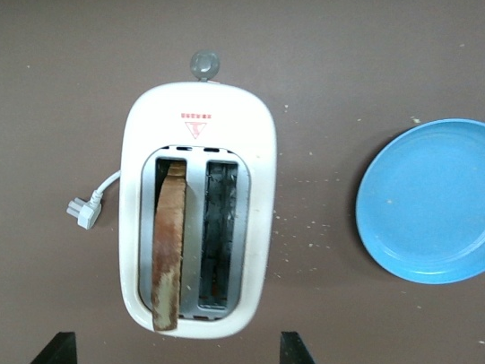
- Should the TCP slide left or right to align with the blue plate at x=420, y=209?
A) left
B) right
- B
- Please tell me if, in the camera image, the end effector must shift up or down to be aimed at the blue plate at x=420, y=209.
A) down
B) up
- B
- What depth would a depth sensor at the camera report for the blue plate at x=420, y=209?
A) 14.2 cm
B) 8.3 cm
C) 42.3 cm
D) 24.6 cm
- C
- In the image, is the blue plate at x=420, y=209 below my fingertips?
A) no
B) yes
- A
